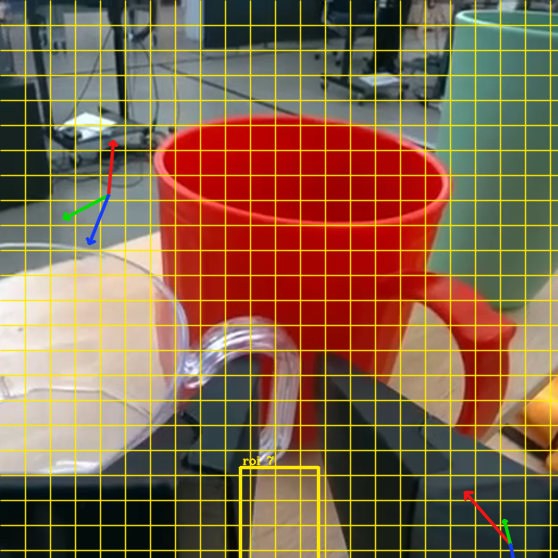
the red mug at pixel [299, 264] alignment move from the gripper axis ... Right by 0.4cm, up by 1.8cm.
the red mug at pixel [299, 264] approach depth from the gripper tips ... 2.0cm.
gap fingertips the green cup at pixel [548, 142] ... 15.7cm.
